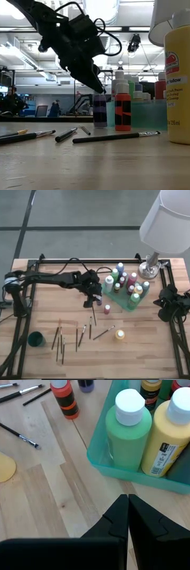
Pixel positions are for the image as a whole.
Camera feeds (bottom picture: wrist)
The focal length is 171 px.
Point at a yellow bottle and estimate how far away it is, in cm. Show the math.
Position in the image: (173, 430)
Edge pixels: (153, 419), (187, 444)
Size in pixels = sqrt((187 - 153)^2 + (444 - 419)^2) = 42 px
Physical size ≈ 4.5 cm
Distance = focal length * physical size / size in pixels = 171 * 4.5 / 42 = 18.3 cm
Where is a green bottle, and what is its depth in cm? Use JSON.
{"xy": [128, 430], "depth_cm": 17.0}
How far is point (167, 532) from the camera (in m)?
0.061
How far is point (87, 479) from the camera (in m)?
0.303
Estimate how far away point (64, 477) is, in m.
0.305
